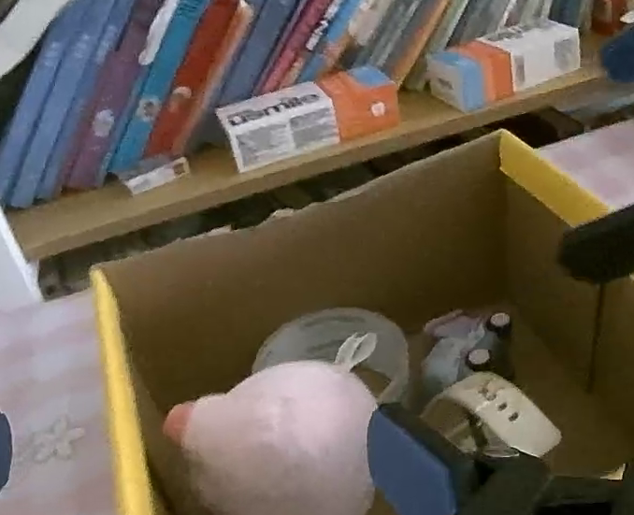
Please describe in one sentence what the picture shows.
A gripper is at a pink plush toy over an open cardboard box containing a few small items, with a shelf of books behind it.

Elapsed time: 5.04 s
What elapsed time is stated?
The stated elapsed time is 5.04 s.

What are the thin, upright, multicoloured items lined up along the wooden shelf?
A row of books

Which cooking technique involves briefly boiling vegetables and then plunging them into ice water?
Blanching

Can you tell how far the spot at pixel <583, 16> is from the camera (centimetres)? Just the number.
64.2

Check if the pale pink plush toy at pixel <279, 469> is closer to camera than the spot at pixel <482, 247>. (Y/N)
Y.

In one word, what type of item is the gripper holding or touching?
Plush

